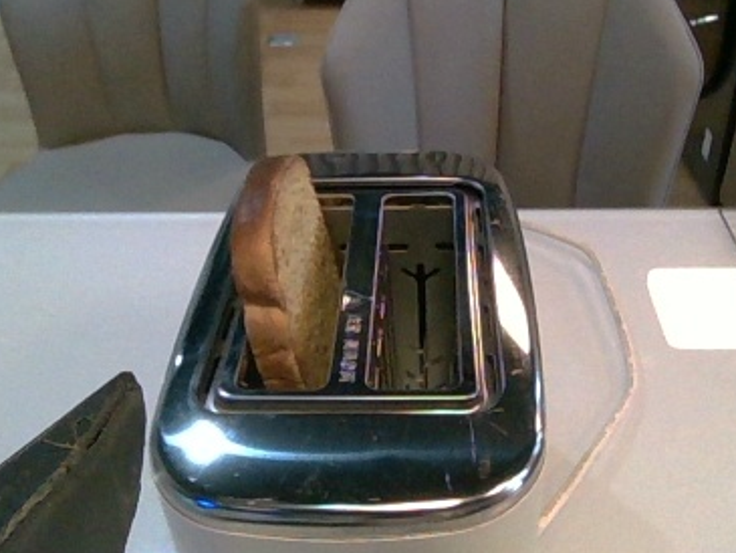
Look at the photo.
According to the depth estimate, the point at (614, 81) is 1030 mm from the camera.
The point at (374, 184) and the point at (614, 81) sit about 709 mm from each other.
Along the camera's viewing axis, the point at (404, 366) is 451 mm out.
